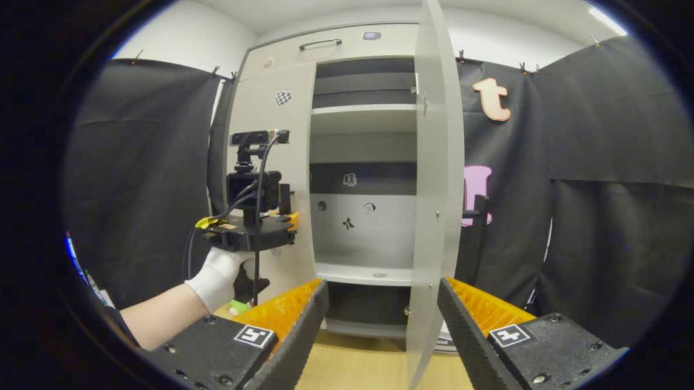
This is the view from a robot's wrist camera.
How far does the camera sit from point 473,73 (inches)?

It's roughly 34.3 inches from the lens.

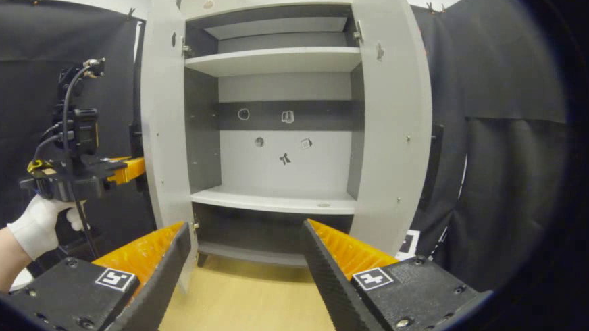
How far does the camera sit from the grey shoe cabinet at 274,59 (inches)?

It's roughly 20.6 inches from the lens.

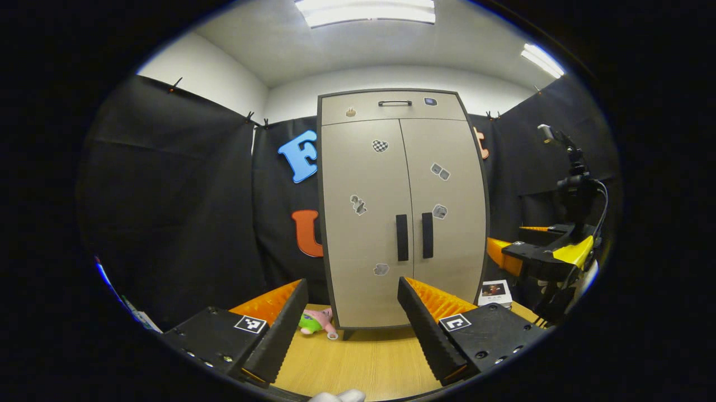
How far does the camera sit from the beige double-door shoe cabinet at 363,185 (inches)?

It's roughly 19.4 inches from the lens.

